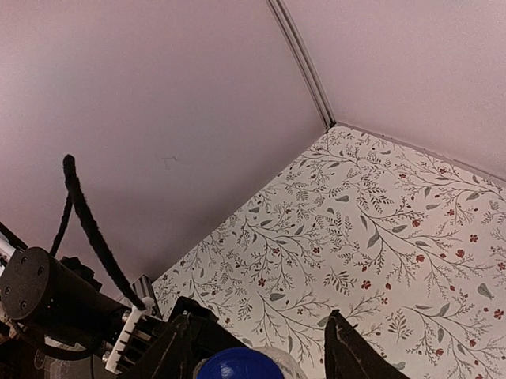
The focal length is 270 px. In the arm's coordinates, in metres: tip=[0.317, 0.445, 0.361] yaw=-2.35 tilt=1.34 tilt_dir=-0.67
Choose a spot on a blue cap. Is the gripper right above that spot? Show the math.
Blue cap: pixel (237, 365)
Spot straight below the gripper: below the picture
Gap right in the picture ≈ -0.002 m
Gap up in the picture ≈ -0.018 m, ignoring height (the point only appears above the landing spot because of the viewpoint)
Picture right, in the arm's axes = (cos(yaw), sin(yaw)) = (cos(-2.35), sin(-2.35)) = (-0.703, -0.711)
Picture up, in the arm's axes = (-sin(yaw), cos(yaw)) = (0.711, -0.703)
Move = gap right · picture right + gap up · picture up = -0.002 · (-0.703, -0.711) + (-0.018) · (0.711, -0.703) = (-0.011, 0.014) m
Target = tip + move = (0.317, 0.445) + (-0.011, 0.014) = (0.306, 0.459) m
Distance to move = √((-0.011)² + 0.014²) = 0.018 m
Lined up (within 0.02 m)? 0.018 < 0.02, so yes
